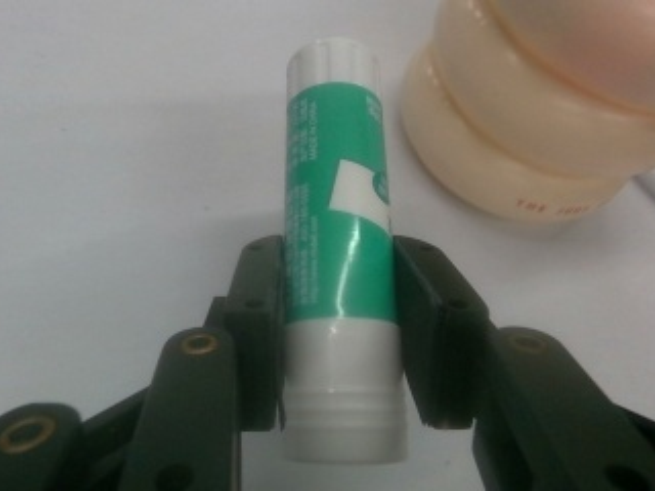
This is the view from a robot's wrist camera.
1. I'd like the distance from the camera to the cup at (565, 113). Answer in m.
0.142 meters
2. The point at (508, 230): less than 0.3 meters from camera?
Yes
